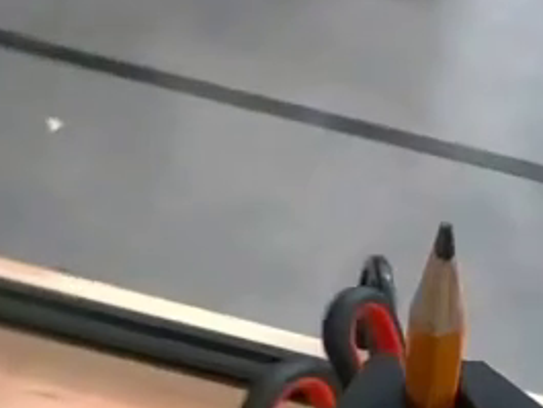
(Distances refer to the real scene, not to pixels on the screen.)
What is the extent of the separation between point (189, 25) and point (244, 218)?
0.820m

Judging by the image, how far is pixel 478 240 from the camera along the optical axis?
1550mm

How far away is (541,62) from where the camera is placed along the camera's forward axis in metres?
2.126

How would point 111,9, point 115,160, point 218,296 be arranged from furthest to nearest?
point 111,9
point 115,160
point 218,296

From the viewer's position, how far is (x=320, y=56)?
6.780 feet

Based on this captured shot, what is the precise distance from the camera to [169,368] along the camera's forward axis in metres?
0.367

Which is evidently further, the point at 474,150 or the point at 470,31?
the point at 470,31

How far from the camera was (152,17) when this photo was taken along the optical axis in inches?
85.11

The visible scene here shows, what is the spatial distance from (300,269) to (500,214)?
1.784 ft

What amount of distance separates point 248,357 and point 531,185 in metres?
1.518

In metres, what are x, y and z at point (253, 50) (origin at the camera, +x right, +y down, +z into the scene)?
(-0.046, -0.458, 2.068)

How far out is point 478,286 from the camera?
1449mm

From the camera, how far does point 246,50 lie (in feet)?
6.783

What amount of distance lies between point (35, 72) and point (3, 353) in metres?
1.694

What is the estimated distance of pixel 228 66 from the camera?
1999 millimetres

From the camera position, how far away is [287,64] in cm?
202.7

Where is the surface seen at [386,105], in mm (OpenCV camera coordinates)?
(334, -281, 1908)

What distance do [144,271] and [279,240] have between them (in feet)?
0.998

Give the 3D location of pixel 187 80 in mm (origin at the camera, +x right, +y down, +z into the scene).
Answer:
(-224, -338, 1936)

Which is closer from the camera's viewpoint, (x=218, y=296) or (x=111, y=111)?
(x=218, y=296)

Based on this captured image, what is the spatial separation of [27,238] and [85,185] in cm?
19.3

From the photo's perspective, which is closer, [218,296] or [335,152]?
[218,296]

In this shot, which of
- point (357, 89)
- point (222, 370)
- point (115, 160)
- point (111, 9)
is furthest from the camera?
point (111, 9)
